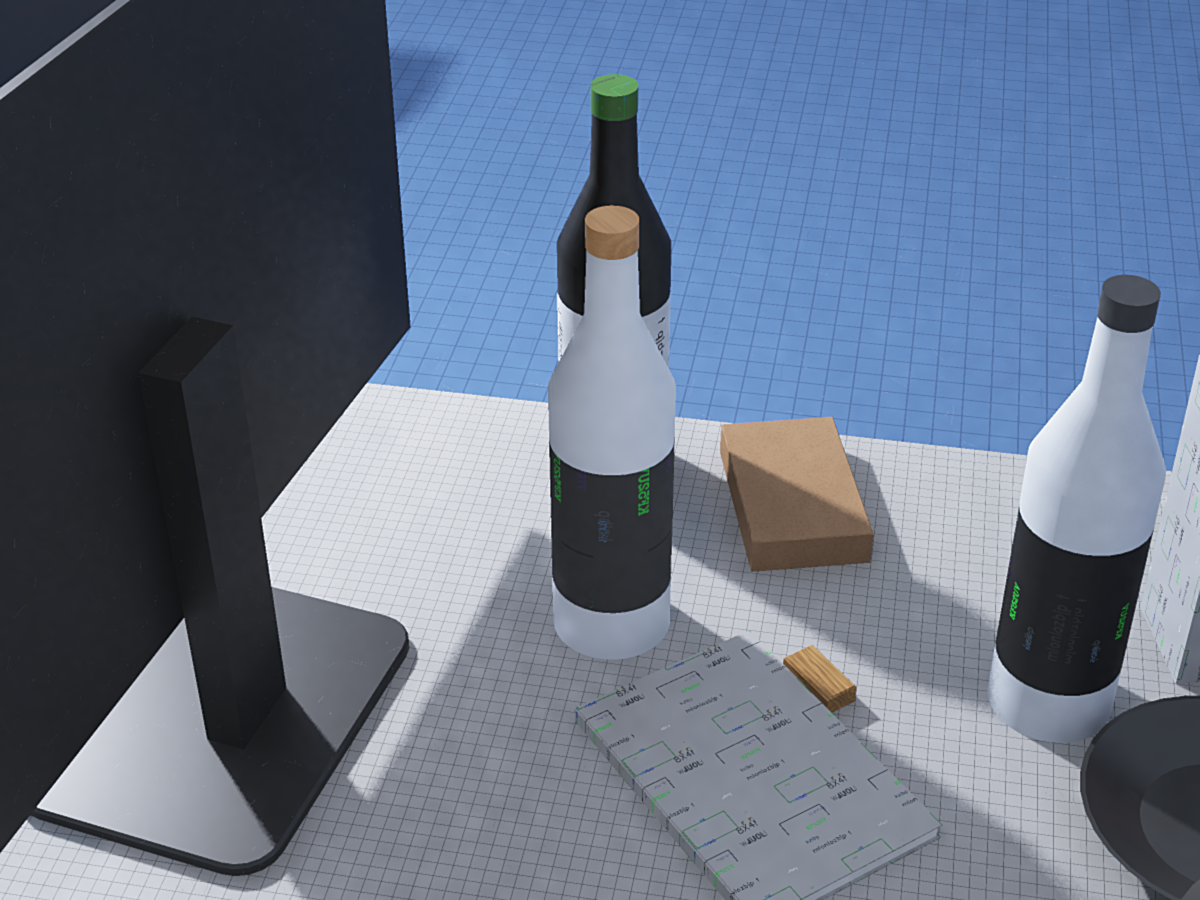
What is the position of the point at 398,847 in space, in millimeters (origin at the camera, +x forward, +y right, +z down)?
(1081, -115, 227)

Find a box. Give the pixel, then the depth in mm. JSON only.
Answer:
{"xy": [794, 494], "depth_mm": 1290}

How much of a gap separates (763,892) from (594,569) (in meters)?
0.227

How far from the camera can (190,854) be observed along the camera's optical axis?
3.495 feet

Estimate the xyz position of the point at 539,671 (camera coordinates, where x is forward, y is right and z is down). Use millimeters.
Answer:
(1193, -38, 140)

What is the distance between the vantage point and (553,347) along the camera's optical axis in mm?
2817

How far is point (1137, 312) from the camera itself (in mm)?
980

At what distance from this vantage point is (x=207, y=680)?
43.32 inches

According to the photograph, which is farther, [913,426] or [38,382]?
[913,426]

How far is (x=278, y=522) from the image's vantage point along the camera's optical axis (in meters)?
1.310

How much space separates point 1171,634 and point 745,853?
1.057ft

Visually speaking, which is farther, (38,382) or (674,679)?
(674,679)

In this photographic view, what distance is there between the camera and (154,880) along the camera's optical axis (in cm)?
106.3

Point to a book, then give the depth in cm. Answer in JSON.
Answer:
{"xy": [756, 775], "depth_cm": 110.8}

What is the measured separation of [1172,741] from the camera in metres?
1.129

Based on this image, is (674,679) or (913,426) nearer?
(674,679)

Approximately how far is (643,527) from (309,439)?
0.725 feet

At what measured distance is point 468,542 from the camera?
4.240 ft

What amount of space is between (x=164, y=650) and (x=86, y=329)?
33.5cm
